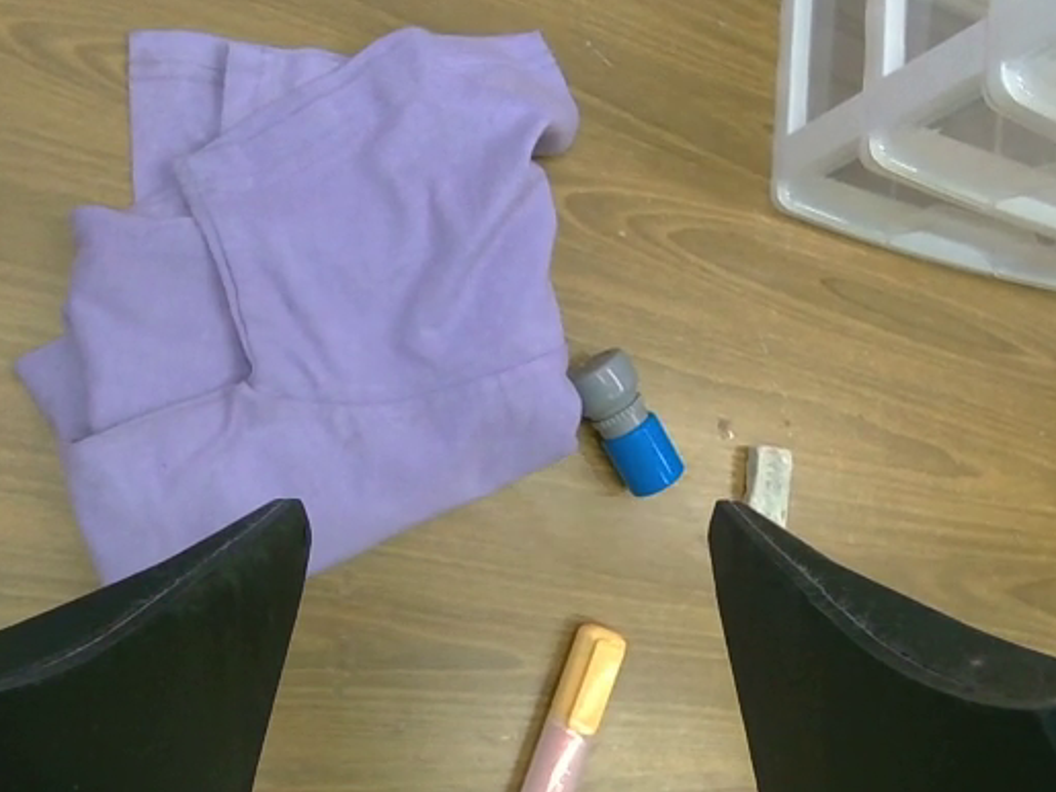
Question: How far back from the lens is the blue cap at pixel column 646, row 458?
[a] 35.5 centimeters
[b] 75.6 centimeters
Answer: [a]

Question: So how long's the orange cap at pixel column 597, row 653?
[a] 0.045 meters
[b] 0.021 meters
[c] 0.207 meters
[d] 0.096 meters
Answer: [a]

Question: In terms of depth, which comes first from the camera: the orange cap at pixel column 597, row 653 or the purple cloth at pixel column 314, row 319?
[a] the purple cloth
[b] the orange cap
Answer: [a]

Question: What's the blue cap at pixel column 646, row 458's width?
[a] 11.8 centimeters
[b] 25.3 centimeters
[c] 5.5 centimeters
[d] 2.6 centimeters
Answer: [d]

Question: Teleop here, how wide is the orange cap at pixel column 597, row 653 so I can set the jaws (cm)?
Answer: 2.1 centimeters

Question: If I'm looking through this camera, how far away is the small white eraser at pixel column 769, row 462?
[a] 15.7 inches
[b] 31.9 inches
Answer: [a]

